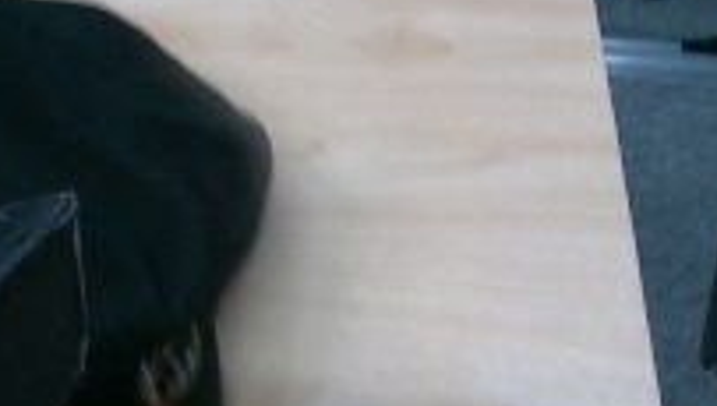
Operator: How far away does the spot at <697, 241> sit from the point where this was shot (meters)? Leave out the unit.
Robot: 1.023
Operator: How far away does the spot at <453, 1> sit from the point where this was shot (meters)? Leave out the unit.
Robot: 0.346
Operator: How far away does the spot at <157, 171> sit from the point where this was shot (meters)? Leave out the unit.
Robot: 0.226
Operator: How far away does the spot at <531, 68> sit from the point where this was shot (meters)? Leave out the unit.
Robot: 0.314
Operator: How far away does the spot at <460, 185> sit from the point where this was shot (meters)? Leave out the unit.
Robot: 0.273
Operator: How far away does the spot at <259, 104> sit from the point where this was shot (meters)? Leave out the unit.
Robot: 0.303
